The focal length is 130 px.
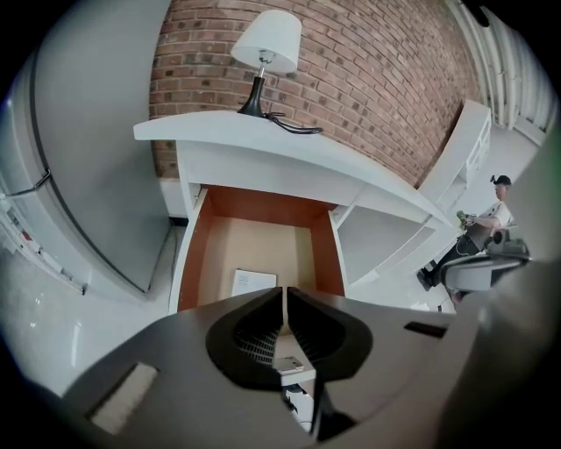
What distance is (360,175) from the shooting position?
146 mm

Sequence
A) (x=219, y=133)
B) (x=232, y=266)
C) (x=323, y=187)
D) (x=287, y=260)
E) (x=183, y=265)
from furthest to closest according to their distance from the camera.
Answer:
1. (x=287, y=260)
2. (x=232, y=266)
3. (x=323, y=187)
4. (x=183, y=265)
5. (x=219, y=133)

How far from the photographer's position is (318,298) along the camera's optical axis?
0.260ft

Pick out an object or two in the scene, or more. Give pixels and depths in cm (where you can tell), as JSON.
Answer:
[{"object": "open drawer", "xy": [195, 255], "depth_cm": 21.2}, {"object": "lamp", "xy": [268, 42]}, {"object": "desk", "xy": [262, 145], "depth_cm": 10.8}, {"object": "grey cabinet", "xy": [95, 158]}]

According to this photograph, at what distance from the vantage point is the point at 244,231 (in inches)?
13.00

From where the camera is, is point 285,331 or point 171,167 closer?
point 285,331

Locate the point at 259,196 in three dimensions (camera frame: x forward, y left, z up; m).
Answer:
(0.280, 0.052, 0.058)

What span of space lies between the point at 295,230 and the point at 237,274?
0.198 metres

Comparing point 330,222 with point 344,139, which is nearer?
point 330,222

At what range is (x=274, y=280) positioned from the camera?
277 millimetres

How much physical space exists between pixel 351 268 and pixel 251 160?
94.5cm

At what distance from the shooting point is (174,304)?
0.443 feet

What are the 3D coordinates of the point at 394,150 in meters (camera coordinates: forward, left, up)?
(0.754, -0.836, 0.557)

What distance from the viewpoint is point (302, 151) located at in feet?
0.390

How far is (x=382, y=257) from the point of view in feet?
2.087

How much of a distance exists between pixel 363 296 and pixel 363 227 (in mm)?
520

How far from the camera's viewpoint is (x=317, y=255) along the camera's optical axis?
335 millimetres

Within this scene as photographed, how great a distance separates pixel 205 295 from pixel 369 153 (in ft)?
3.664
